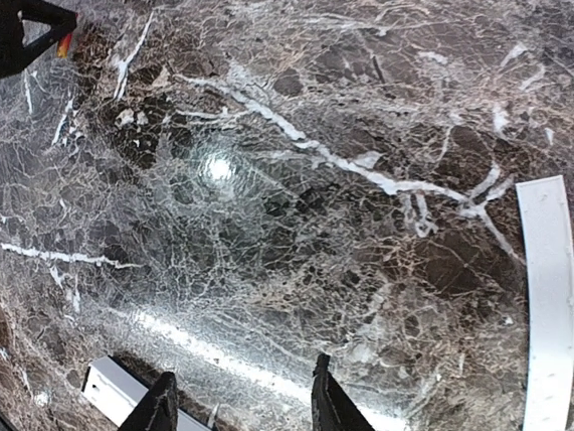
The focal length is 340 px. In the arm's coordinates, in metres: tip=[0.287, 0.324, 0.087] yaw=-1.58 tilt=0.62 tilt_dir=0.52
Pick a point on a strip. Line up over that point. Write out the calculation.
Strip: at (541, 196)
Where the gripper would land: (297, 326)
Offset right in the image ≈ 0.126 m
Offset up in the image ≈ 0.061 m
Image right, in the arm's axes = (cos(yaw), sin(yaw)) = (cos(-1.58), sin(-1.58)) = (-0.009, -1.000)
Image up, in the arm's axes = (-sin(yaw), cos(yaw)) = (1.000, -0.009)
Move = offset right × image right + offset up × image up = 0.126 × (-0.009, -1.000) + 0.061 × (1.000, -0.009) = (0.060, -0.127) m
Goal = tip + move = (0.287, 0.324) + (0.060, -0.127) = (0.347, 0.197) m
Distance to move = √(0.060² + (-0.127)²) = 0.140 m
Lined up already (within 0.02 m)? 0.140 ≥ 0.02, so no
